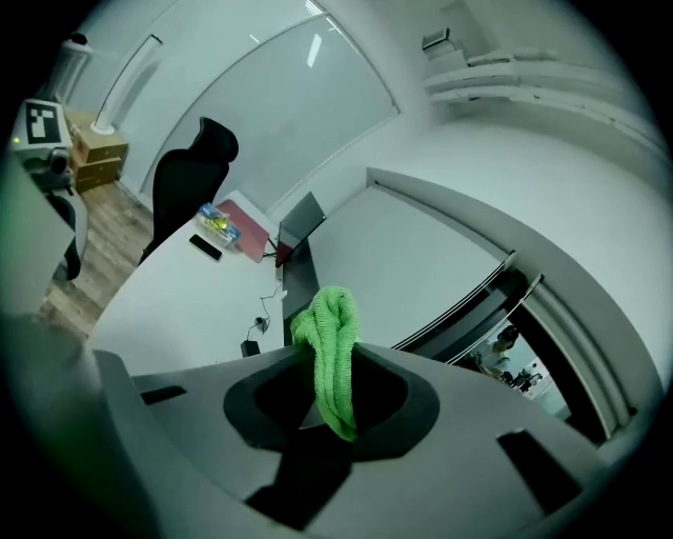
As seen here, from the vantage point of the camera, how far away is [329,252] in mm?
1152

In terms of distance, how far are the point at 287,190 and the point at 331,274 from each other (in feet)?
2.979

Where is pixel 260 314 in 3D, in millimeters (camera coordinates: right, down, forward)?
(-332, 210, 641)

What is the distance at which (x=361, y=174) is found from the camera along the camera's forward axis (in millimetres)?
1374

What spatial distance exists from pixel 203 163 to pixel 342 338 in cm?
94.3

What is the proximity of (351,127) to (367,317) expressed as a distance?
1533 millimetres

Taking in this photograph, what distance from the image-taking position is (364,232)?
105.7cm

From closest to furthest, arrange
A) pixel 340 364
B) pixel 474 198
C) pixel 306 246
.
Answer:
pixel 340 364 → pixel 474 198 → pixel 306 246

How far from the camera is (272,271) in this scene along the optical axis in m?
0.937

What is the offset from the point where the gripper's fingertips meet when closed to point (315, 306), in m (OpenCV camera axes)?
(-0.006, -0.027, -0.006)

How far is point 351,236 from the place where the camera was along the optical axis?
3.639 feet

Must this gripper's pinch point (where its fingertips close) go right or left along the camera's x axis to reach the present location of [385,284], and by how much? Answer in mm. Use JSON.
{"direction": "right", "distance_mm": 243}

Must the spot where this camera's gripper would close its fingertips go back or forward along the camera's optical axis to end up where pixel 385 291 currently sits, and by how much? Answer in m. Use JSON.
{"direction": "forward", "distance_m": 0.614}

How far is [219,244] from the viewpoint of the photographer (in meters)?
0.637

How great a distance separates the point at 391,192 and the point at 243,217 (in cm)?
112.8

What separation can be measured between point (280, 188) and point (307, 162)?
338 mm

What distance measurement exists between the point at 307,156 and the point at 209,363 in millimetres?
1524

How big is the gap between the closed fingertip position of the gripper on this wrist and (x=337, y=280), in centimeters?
83.8

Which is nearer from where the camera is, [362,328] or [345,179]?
[362,328]

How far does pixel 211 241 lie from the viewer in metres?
0.610

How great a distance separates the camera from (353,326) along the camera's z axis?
98 mm

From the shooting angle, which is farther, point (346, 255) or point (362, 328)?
point (346, 255)

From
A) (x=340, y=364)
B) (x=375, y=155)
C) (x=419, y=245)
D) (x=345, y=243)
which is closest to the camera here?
(x=340, y=364)

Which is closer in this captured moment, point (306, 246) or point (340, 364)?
point (340, 364)

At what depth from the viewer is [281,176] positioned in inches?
49.53

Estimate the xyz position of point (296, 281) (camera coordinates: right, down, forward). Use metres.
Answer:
(-0.212, 0.081, 0.821)

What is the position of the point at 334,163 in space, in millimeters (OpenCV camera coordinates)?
(-12, -927, 1292)
